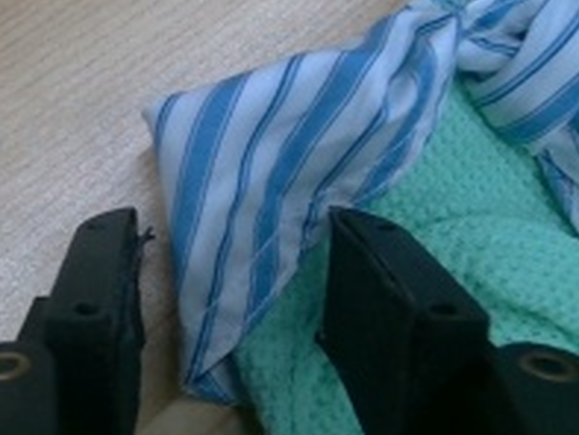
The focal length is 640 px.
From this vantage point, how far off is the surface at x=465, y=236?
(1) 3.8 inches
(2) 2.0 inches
(1) 3.8 inches
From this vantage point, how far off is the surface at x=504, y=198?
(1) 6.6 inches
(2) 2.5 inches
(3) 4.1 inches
(3) 4.1 inches
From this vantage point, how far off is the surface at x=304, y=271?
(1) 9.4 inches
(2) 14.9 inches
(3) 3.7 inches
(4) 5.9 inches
(3) 3.7 inches
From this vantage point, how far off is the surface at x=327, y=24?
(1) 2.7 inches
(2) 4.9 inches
(2) 4.9 inches
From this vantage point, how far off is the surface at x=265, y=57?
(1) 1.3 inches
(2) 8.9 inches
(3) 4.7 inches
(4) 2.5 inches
(3) 4.7 inches
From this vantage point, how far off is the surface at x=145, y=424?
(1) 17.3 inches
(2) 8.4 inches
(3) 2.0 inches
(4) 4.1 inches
(4) 4.1 inches
